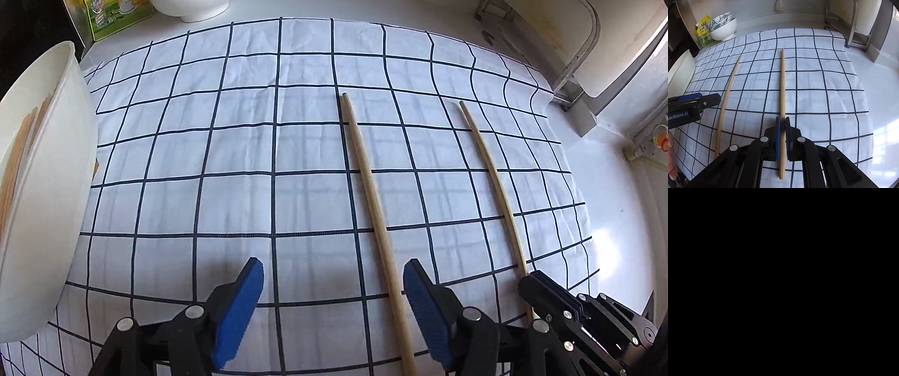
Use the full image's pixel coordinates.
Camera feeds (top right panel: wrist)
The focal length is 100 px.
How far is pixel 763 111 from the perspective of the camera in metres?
0.140

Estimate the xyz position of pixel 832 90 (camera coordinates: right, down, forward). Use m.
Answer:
(0.080, -0.006, 0.143)

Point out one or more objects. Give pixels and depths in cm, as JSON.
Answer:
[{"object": "checked cloth", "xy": [812, 79], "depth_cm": 15.9}]

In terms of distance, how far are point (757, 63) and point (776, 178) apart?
20.9cm

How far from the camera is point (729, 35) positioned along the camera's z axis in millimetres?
315

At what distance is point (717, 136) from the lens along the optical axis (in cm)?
12.1

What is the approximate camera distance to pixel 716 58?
0.245 m

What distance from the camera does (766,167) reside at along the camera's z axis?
9.8 cm

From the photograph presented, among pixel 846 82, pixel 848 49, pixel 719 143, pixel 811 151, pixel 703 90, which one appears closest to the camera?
pixel 811 151

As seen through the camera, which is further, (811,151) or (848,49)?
(848,49)

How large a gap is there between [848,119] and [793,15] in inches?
16.88

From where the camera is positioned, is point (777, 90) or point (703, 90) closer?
point (777, 90)

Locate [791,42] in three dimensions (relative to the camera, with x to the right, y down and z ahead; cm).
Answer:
(1.9, -13.0, 22.0)

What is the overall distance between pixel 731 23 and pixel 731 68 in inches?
9.60

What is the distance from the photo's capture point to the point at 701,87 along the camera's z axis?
0.618 ft

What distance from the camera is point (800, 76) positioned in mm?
165

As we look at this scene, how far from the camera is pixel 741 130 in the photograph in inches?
5.02

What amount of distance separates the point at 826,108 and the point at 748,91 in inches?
5.16
